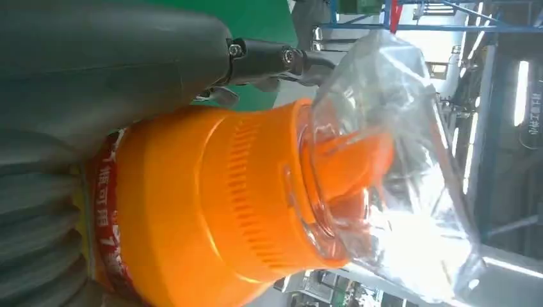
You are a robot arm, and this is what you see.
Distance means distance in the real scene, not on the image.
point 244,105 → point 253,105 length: 4.2 centimetres.
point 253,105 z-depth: 64.2 centimetres.
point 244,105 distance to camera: 60.5 centimetres.
